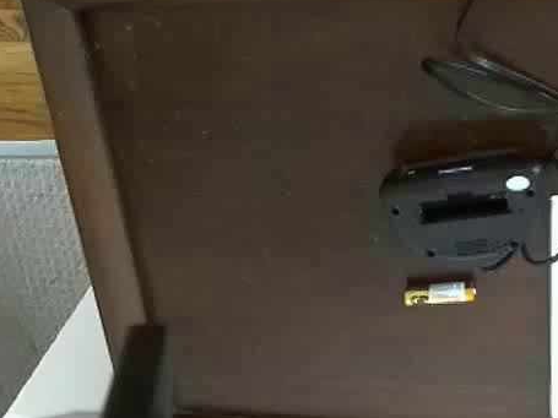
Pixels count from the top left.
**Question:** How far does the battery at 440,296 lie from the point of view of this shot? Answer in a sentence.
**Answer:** I'd estimate 65.3 cm.

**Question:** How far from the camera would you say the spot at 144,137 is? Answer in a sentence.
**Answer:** It's about 64.9 cm away.

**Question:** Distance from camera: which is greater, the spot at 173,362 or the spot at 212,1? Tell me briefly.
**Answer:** The spot at 173,362, I'd say.

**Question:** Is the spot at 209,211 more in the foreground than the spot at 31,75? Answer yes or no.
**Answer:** Yes

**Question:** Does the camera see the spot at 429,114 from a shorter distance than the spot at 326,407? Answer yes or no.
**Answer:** Yes

